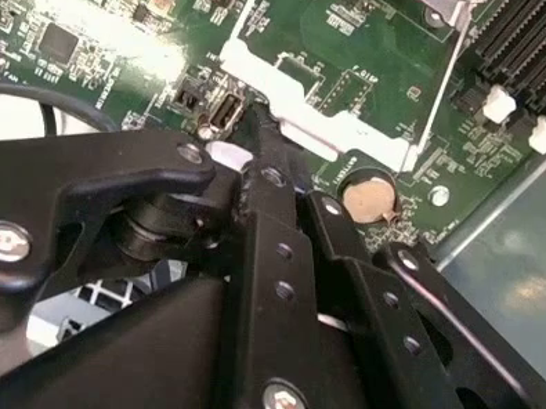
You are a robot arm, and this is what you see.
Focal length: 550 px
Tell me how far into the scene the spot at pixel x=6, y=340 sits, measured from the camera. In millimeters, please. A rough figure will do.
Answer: approx. 67 millimetres
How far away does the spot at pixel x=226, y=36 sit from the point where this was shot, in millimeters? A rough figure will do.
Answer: approx. 177 millimetres
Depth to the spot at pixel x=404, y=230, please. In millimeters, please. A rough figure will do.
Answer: approx. 222 millimetres
